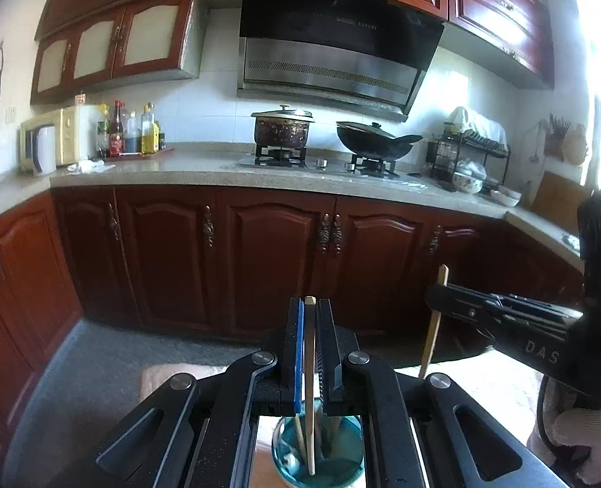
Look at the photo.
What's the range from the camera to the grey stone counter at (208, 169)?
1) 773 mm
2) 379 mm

1

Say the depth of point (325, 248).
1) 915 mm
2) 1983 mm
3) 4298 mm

1

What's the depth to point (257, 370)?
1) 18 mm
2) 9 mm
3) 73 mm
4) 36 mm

3

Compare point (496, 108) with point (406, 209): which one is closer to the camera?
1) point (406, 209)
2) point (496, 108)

1

